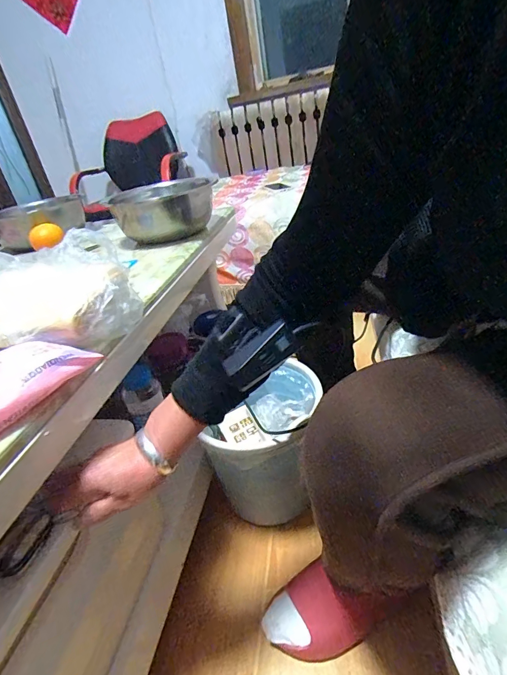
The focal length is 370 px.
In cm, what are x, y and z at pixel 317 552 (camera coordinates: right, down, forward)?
(11.2, 38.0, 65.5)

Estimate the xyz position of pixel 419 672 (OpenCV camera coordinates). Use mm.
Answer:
(216, 438, 487)

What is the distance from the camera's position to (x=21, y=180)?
2248mm

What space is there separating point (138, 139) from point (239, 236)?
109.8 cm

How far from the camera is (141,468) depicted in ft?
1.183

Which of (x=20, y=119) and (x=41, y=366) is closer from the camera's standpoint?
(x=41, y=366)

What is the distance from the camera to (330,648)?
0.525 metres

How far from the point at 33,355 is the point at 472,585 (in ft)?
1.315

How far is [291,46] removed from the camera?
2.317 m

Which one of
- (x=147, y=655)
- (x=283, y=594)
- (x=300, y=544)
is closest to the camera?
(x=147, y=655)

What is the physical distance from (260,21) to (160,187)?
5.717ft

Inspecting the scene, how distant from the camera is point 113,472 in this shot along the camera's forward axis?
0.359m

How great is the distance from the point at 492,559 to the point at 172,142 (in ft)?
7.560

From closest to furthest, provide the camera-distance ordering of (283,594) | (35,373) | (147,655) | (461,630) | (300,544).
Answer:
(461,630) < (35,373) < (147,655) < (283,594) < (300,544)

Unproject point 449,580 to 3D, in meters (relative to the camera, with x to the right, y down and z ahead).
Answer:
(0.149, 0.186, 0.285)

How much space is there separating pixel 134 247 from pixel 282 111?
1.440 meters

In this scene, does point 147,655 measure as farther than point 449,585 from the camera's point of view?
Yes

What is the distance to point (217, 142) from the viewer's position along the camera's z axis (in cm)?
210.2

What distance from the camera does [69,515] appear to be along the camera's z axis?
1.248 ft

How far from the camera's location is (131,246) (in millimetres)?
827

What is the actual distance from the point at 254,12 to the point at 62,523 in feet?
7.973

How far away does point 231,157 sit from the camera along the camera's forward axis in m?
2.008

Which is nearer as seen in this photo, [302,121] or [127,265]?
[127,265]
